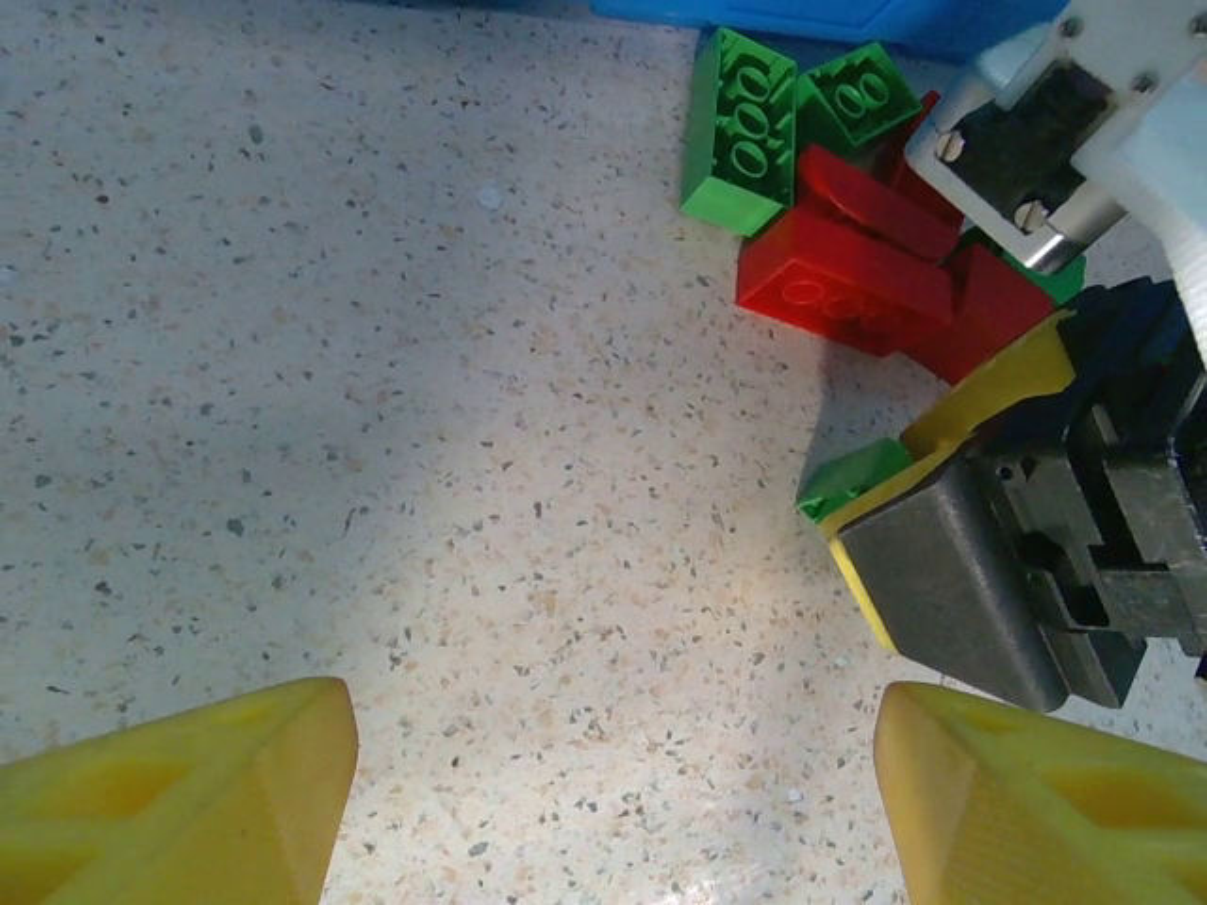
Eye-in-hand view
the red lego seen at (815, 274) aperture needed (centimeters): 3.5
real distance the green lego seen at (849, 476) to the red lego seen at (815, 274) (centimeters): 6.2
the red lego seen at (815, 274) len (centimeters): 7.0
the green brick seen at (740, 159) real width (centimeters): 3.6
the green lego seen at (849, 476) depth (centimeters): 22.1
